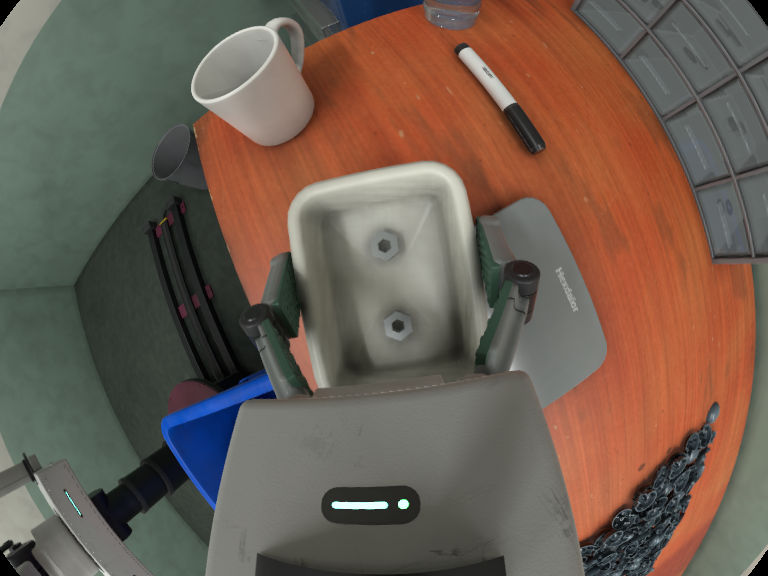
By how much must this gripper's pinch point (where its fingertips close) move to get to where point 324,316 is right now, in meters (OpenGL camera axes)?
(-0.035, -0.035, -0.002)

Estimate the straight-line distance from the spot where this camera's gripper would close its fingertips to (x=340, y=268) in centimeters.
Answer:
3.8

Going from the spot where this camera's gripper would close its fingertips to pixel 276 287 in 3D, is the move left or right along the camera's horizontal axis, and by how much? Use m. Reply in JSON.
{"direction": "left", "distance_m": 0.053}

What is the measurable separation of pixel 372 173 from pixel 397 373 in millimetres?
118

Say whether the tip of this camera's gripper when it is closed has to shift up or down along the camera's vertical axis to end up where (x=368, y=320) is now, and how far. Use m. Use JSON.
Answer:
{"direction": "down", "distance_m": 0.040}

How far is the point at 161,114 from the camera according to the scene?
0.79m

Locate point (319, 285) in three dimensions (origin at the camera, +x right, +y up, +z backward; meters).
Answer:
(-0.037, 0.001, -0.159)

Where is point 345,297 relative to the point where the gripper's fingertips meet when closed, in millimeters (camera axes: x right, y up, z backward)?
(-25, -25, -24)

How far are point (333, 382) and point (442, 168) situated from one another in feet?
0.43

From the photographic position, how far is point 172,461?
0.57 meters

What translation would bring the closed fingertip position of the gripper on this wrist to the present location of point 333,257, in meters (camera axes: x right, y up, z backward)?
(-0.033, 0.001, -0.023)

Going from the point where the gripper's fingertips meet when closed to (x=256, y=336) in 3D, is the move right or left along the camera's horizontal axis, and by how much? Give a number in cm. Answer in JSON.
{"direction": "left", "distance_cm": 5.7}

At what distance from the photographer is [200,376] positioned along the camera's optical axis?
105.4 cm

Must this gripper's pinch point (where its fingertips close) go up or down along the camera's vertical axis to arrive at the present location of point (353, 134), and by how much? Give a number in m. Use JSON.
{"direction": "up", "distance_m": 0.120}

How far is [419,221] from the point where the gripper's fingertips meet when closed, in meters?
0.04

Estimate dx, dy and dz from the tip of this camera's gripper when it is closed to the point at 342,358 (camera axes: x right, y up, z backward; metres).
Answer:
(-0.027, -0.064, -0.017)

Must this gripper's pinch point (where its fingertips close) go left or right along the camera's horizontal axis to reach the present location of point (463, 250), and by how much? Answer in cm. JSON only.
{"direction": "right", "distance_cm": 4.0}

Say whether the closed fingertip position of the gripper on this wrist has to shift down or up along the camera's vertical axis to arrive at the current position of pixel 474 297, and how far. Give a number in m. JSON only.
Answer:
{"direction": "down", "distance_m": 0.024}

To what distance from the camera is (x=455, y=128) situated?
21.7 centimetres

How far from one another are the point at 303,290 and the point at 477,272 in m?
0.09
